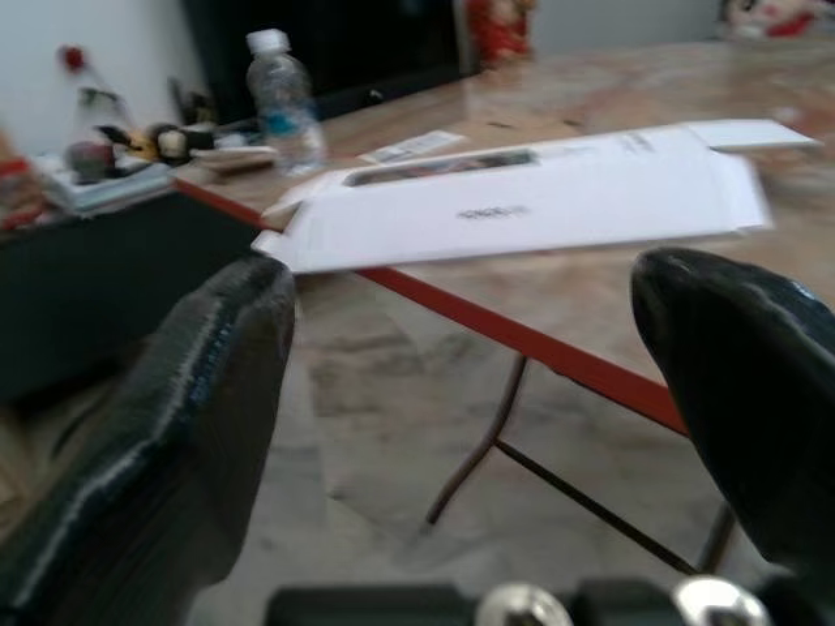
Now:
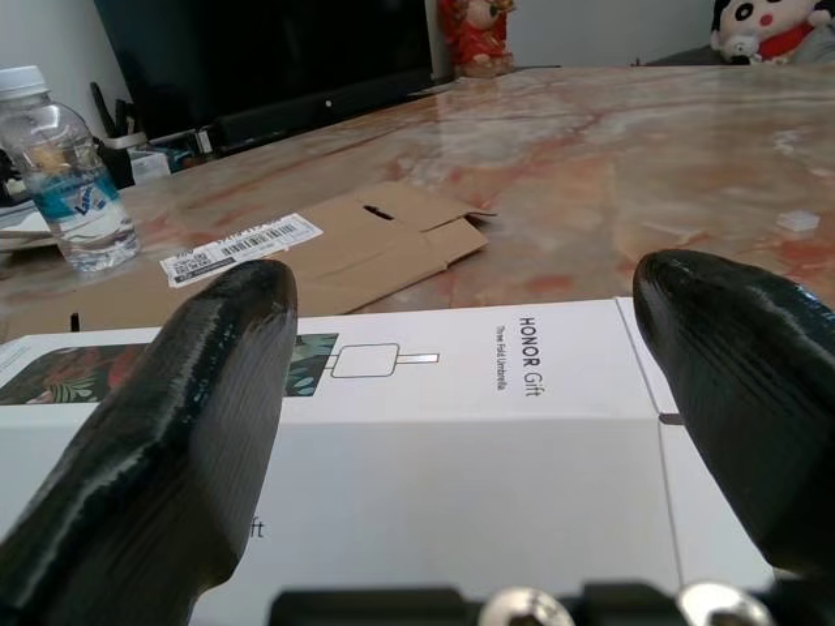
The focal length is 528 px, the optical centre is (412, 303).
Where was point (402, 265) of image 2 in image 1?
hidden
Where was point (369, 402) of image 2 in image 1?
[569, 160]
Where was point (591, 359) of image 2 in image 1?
[676, 139]
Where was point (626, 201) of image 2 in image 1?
[669, 113]
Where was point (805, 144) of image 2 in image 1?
[794, 78]
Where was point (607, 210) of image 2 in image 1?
[656, 118]
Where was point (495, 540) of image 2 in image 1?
[643, 199]
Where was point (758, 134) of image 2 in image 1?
[758, 76]
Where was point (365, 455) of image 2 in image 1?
[574, 177]
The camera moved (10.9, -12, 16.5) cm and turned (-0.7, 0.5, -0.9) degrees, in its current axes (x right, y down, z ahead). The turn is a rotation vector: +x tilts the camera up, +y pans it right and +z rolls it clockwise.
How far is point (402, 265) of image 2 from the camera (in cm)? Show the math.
In image 1: hidden, so can't triangulate
Depth ≈ 29.2 cm
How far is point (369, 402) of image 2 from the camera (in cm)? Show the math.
In image 1: (569, 160)
Lens distortion: small
With the camera's turn undone = (569, 160) rotated by (0.7, -0.5, 0.9) degrees = (567, 156)
Shift in y = 156 − 402 = -246 px
Pixels from centre = 156 − 303 = -147 px
Depth = (focal length × move down − pixels from centre × move ahead) / shift = (528 × (-12) − (-147) × 16.5) / (-246) = (-6336 − (-2425.5)) / (-246) = -3910.5 / (-246) = 15.9 cm
